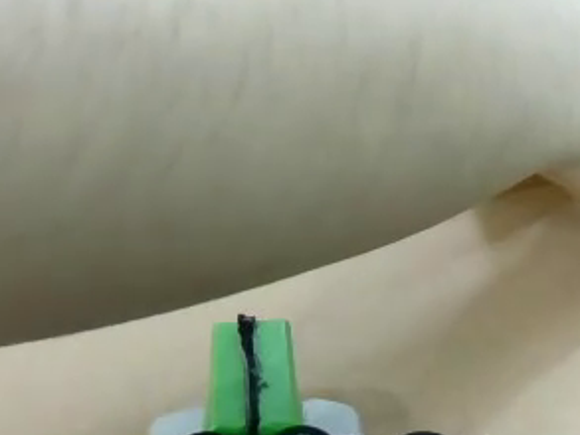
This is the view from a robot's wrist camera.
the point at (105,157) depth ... 4 inches
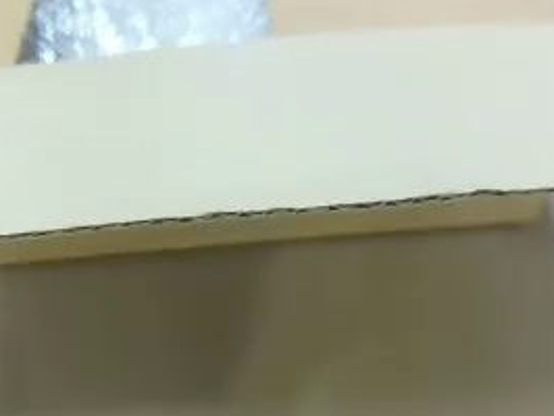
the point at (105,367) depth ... 12 inches
